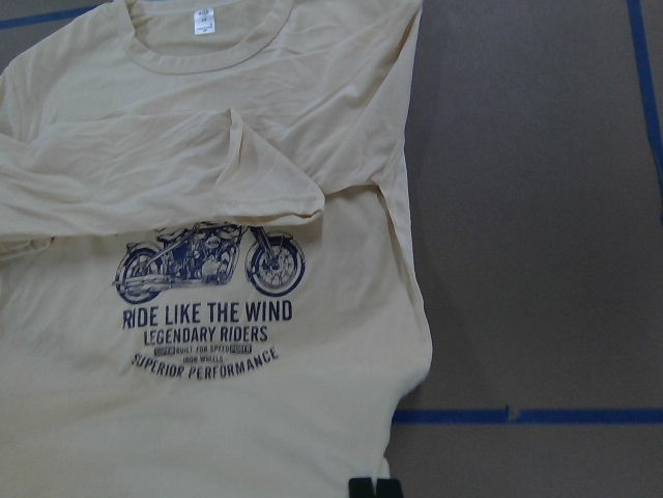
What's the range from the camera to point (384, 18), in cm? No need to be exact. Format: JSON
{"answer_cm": 44}
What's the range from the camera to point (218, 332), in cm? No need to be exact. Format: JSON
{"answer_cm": 39}
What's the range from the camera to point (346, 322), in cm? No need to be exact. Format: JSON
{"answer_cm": 38}
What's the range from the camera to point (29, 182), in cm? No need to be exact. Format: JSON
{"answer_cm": 45}
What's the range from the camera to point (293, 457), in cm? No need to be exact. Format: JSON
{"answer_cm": 35}
